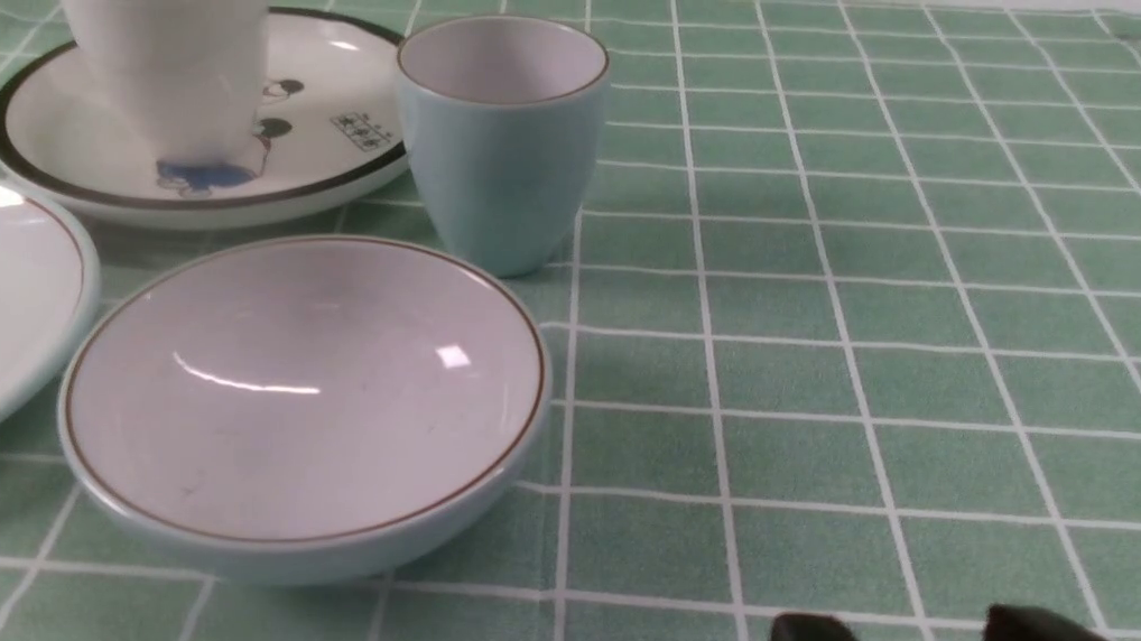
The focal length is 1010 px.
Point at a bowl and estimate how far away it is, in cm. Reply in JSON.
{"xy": [304, 396], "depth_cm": 32.9}
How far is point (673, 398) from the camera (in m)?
0.339
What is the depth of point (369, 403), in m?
0.327
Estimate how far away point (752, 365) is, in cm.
35.2
